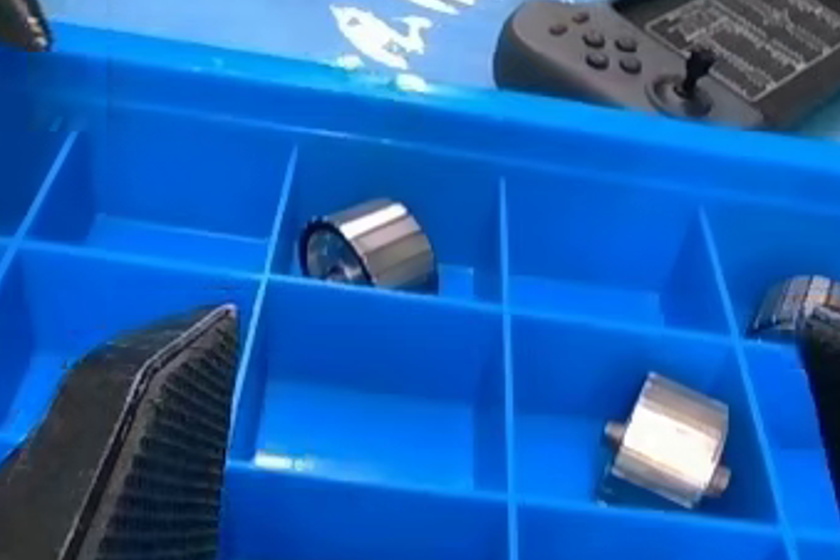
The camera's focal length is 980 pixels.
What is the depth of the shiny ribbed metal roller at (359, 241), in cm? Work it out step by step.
Real size ≈ 3.0 cm
Endpoints: (303, 236), (432, 248)
Size in pixels = √((432 - 303)² + (248 - 236)²) = 130 px
Distance from the camera = focal length · real size / size in pixels = 980 · 3.0 / 130 = 22.6 cm
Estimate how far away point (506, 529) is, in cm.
17.6
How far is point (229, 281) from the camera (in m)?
0.204
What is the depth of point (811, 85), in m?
0.349
